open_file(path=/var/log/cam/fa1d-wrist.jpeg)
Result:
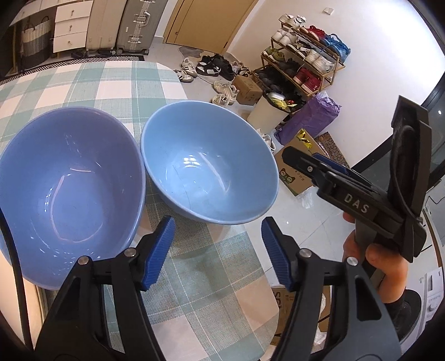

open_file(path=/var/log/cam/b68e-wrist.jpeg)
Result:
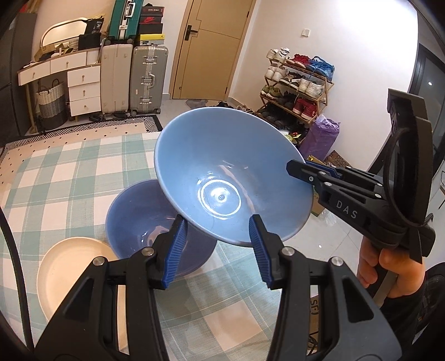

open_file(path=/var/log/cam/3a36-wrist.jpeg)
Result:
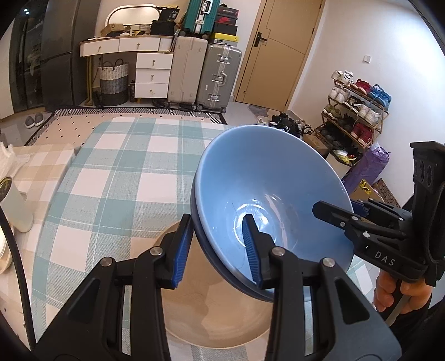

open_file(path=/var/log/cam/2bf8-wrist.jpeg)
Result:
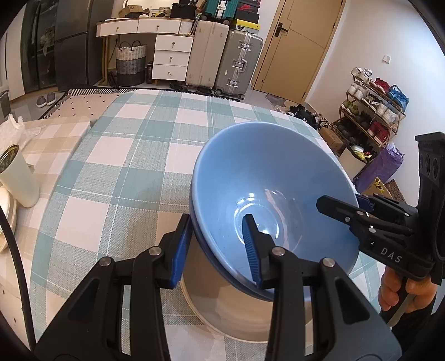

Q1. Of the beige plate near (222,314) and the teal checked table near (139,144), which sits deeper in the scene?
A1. teal checked table

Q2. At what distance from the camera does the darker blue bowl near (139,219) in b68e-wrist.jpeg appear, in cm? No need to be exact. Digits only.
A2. 36

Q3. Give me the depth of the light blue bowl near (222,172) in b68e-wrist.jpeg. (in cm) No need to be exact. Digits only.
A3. 22

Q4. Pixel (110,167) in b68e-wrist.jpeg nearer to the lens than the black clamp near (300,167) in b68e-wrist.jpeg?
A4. Nope.

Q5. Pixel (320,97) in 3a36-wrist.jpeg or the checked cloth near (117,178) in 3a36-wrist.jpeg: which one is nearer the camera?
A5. checked cloth near (117,178) in 3a36-wrist.jpeg

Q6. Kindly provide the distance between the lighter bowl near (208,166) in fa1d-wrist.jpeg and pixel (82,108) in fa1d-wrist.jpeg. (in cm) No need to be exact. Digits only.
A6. 23

